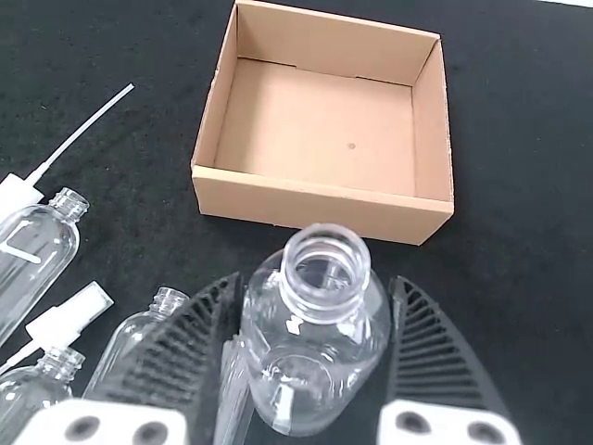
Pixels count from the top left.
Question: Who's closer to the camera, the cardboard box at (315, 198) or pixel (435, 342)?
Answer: Pixel (435, 342)

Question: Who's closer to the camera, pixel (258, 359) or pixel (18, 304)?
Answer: Pixel (258, 359)

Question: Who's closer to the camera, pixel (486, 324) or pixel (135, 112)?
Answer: Pixel (486, 324)

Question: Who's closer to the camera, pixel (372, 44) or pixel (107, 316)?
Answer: Pixel (107, 316)

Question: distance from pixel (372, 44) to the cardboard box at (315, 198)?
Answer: Approximately 0.142 m

